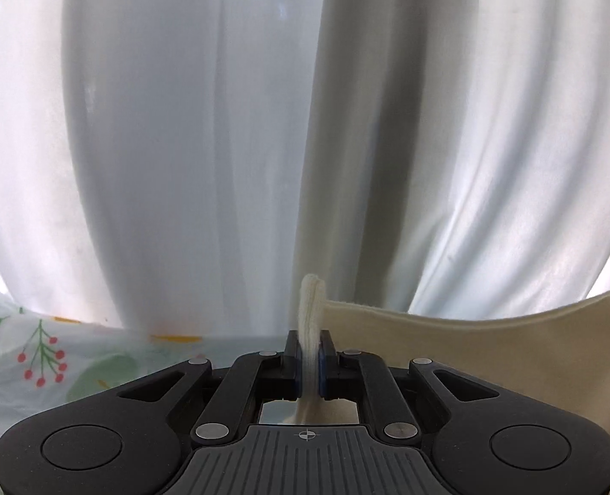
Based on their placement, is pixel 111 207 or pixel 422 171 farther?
pixel 422 171

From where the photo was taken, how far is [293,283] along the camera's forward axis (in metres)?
0.29

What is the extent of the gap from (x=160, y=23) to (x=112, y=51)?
4.1 cm

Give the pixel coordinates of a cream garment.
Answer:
(454, 355)

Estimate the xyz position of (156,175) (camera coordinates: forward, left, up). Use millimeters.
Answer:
(232, 118, 59)

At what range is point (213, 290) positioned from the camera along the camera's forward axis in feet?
0.99

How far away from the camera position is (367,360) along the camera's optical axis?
0.10 metres

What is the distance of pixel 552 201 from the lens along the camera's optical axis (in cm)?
27.9

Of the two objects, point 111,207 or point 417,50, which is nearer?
point 417,50

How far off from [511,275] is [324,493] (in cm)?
38.7

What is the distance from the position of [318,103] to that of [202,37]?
9.8 cm

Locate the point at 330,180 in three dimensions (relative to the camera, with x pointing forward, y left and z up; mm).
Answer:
(241, -19, 52)

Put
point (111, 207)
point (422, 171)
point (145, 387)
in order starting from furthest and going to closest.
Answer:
1. point (422, 171)
2. point (111, 207)
3. point (145, 387)

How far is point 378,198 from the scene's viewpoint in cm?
27.6

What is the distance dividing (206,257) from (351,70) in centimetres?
19.9

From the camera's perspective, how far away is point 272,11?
0.18 metres

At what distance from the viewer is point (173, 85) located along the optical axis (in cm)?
19.9

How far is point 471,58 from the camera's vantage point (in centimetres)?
21.1
